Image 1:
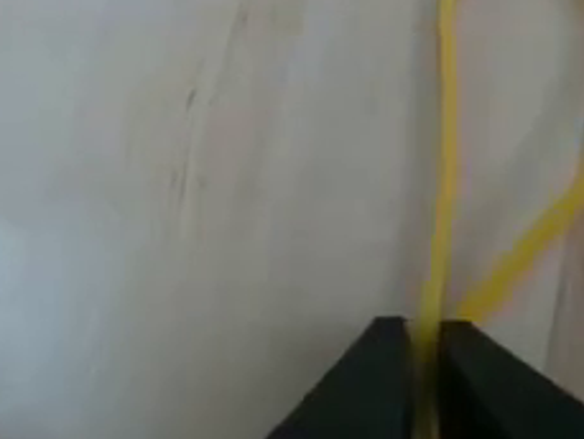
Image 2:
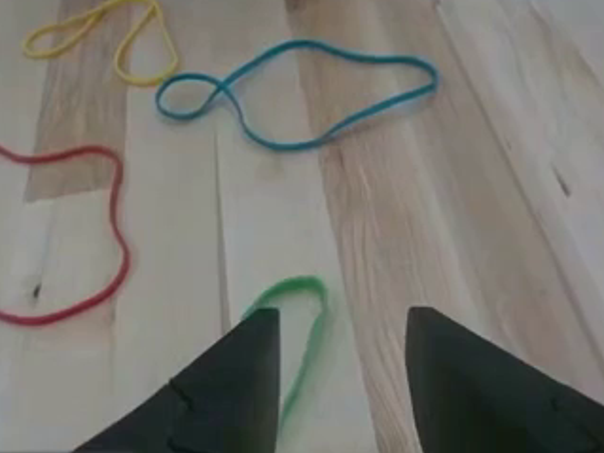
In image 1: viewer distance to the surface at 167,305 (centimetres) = 9.4
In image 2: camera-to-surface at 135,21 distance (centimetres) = 34.7
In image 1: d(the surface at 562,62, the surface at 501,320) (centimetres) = 3.4
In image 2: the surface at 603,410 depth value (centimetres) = 7.0
